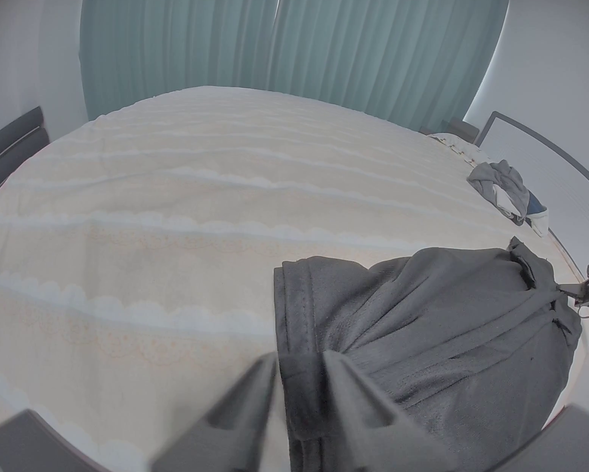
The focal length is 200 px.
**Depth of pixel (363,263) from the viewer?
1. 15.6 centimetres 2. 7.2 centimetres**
1. 15.6 centimetres

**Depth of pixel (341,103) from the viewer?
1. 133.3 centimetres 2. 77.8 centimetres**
1. 133.3 centimetres

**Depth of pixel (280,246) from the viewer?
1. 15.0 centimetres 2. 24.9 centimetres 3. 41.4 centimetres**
1. 15.0 centimetres

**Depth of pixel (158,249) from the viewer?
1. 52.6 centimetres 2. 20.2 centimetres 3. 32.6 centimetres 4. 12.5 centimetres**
4. 12.5 centimetres

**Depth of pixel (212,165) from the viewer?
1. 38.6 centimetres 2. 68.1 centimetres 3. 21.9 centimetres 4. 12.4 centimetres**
3. 21.9 centimetres

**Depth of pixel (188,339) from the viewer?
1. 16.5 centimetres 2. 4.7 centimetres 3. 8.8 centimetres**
3. 8.8 centimetres

